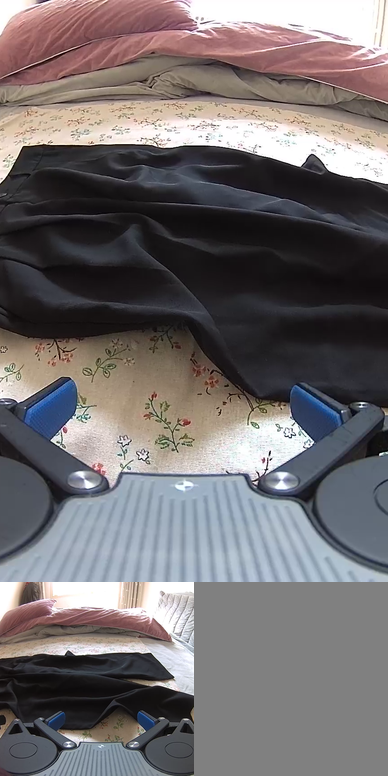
What's the distance to the mauve duvet at (86, 617) from the camera position? Roughly is fine.
Answer:
744 millimeters
The spot at (123, 639) or the pants at (71, 683): which one is nearer the camera?
Answer:
The pants at (71, 683)
What's the distance from my viewpoint to the spot at (107, 665)? Roughly is fine.
Answer:
457 millimeters
What is the depth value of the spot at (64, 593)? Roughly is fine.
Answer:
1921 millimeters
In terms of depth, which comes first from the camera: the spot at (172, 635) or the spot at (32, 604)?
Answer:
The spot at (32, 604)
I want to know how far the spot at (94, 639) is from the camera. Roughly is fine.
Answer:
714 millimeters
The spot at (60, 661): more than 680 millimeters from the lens or not? Return a boolean.
Answer:
False
The mauve duvet at (86, 617) and the pants at (71, 683): distance? Roughly is fine.
Answer:
635 millimeters
